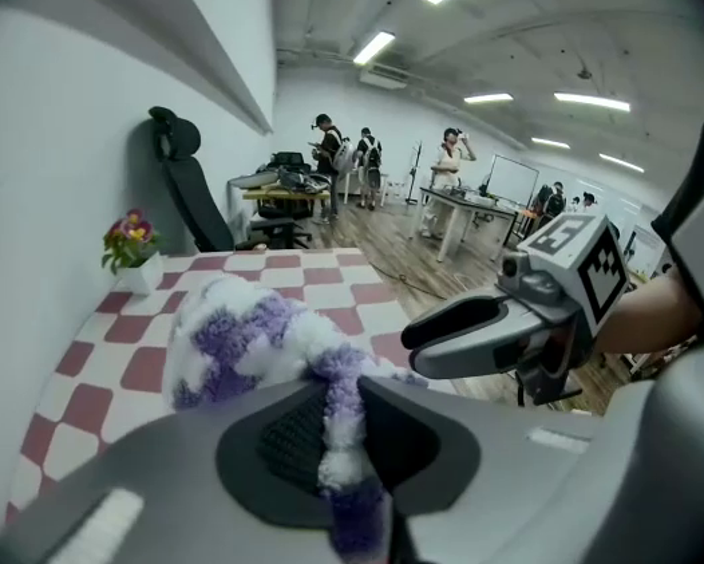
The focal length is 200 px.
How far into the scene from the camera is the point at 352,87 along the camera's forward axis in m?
3.396

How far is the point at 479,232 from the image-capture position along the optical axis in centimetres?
394.3

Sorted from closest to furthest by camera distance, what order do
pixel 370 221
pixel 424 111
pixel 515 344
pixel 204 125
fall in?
pixel 515 344 < pixel 204 125 < pixel 370 221 < pixel 424 111

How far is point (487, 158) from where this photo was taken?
463.0 cm

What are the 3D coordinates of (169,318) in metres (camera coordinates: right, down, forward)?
(-0.298, 0.062, 0.257)

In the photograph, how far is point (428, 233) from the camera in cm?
314.9

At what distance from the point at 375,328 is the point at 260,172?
154.3 centimetres

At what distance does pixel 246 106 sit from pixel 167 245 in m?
1.854

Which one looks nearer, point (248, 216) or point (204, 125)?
point (204, 125)

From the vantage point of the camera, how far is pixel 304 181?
133.8 cm

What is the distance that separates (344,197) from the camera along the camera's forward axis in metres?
4.257

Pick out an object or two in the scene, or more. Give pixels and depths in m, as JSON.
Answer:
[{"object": "towel", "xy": [337, 432], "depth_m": 0.094}]

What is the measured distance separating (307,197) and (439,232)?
2511 mm

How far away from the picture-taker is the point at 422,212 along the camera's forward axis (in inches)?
120.23

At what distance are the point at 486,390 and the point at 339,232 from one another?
2.400 metres

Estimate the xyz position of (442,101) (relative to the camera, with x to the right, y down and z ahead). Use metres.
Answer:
(2.370, -4.538, 3.850)

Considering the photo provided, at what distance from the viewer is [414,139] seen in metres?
4.400

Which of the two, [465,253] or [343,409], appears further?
[465,253]
